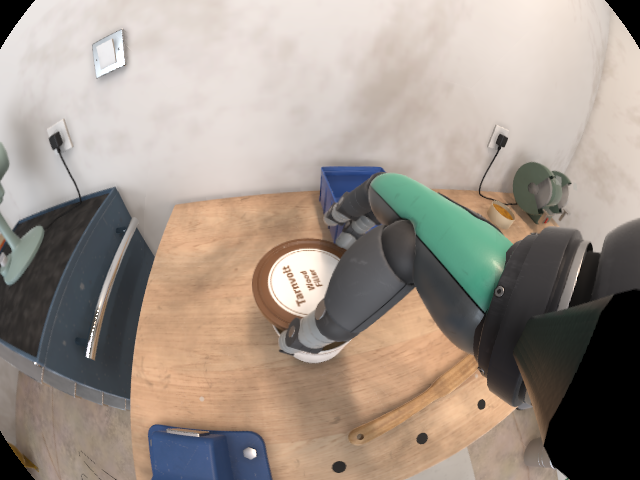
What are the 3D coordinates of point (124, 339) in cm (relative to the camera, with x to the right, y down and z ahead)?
(-48.7, 24.8, 36.9)

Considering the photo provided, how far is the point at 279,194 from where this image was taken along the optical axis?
544mm

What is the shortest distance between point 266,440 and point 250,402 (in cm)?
5.8

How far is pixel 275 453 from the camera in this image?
18.7 centimetres

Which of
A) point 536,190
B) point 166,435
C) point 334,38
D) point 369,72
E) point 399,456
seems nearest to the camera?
point 166,435

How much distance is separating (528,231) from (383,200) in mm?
821

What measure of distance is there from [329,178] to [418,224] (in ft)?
1.421

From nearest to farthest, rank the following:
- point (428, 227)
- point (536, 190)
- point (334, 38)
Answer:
1. point (428, 227)
2. point (334, 38)
3. point (536, 190)

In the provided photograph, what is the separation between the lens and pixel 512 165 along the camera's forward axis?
0.620m

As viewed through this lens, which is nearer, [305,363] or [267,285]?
[267,285]

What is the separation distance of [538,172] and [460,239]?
84.5 cm

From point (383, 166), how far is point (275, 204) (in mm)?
295

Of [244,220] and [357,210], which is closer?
[357,210]

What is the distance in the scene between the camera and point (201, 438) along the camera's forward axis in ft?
0.478

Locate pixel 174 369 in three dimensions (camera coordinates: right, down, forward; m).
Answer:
(-0.215, 0.191, 0.244)

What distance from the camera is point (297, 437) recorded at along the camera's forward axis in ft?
0.678

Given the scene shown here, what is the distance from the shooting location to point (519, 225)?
56.6 cm

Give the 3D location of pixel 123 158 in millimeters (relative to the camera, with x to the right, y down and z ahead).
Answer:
(-469, -194, 365)

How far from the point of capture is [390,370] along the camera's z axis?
0.278 meters

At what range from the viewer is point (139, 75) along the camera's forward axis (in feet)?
0.835

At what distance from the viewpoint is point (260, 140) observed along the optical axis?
17.42 inches

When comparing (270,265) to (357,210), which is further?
(270,265)

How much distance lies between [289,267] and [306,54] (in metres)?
0.393
